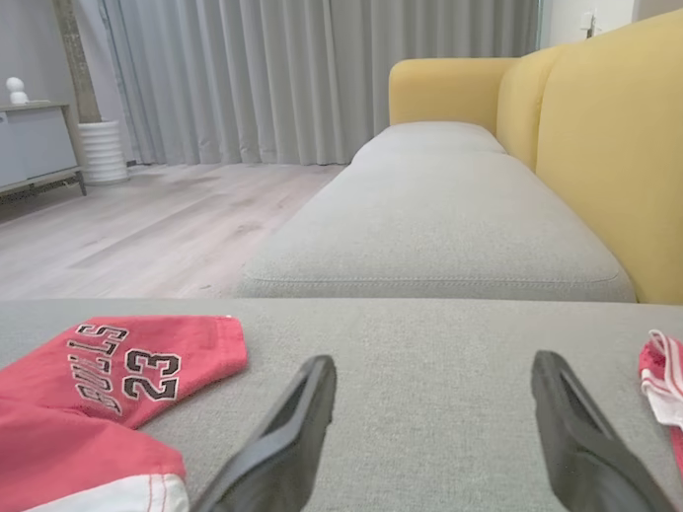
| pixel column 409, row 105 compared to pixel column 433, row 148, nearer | pixel column 433, row 148 |
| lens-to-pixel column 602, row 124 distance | 3 ft |
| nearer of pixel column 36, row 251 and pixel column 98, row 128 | pixel column 36, row 251 |
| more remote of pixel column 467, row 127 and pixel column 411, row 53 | pixel column 411, row 53 |
